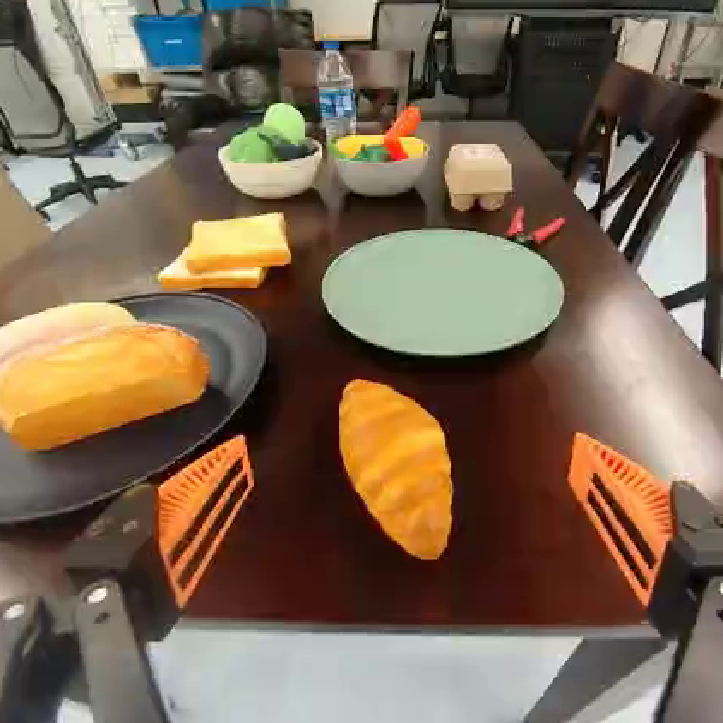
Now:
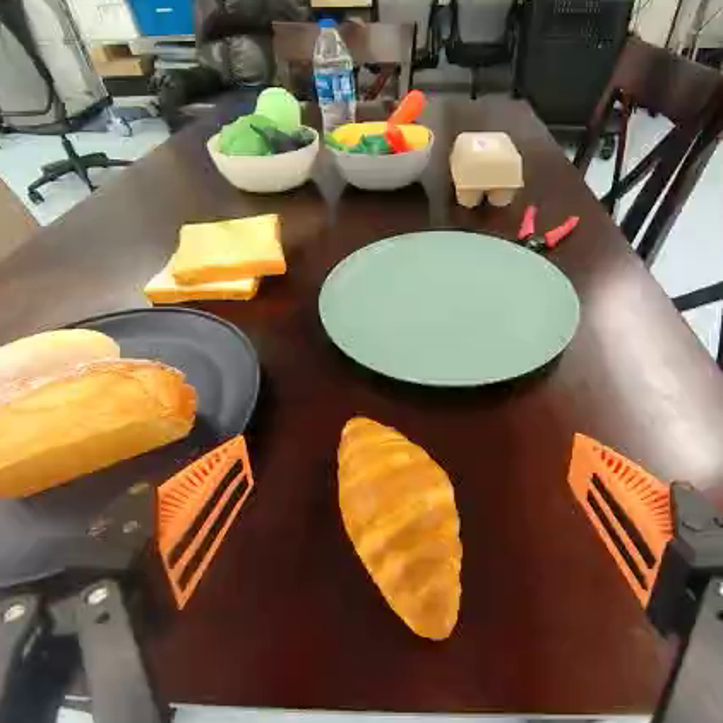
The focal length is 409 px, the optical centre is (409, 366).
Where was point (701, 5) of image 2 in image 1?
[685, 38]
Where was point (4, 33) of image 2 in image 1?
[19, 60]
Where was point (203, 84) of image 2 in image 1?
[208, 110]
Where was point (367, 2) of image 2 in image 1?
[367, 36]
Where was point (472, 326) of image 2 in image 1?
[464, 309]
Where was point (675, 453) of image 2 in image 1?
[652, 413]
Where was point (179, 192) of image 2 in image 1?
[189, 198]
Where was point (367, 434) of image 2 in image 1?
[365, 392]
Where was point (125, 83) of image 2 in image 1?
[134, 109]
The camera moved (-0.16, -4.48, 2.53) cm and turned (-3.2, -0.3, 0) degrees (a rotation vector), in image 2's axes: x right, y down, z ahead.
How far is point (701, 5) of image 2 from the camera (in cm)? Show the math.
Same point in image 1: (685, 38)
Lens distortion: too large to triangulate
Depth ≈ 313.8 cm
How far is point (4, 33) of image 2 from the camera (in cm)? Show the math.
Same point in image 1: (19, 60)
Lens distortion: too large to triangulate
Depth ≈ 186.6 cm
